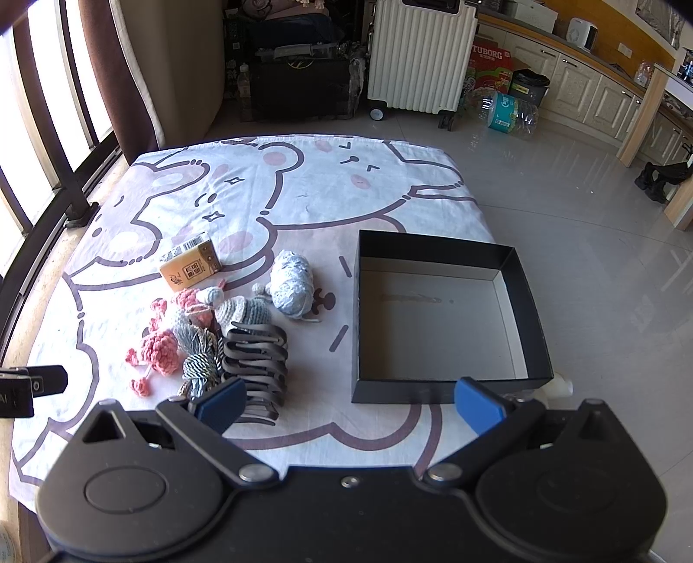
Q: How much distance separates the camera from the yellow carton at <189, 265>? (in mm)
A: 351
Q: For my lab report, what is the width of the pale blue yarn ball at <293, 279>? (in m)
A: 0.053
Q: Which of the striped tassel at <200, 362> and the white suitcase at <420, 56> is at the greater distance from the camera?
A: white suitcase
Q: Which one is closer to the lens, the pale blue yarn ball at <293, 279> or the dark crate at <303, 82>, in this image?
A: pale blue yarn ball
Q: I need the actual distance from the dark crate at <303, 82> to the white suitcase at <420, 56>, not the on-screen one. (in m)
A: 0.411
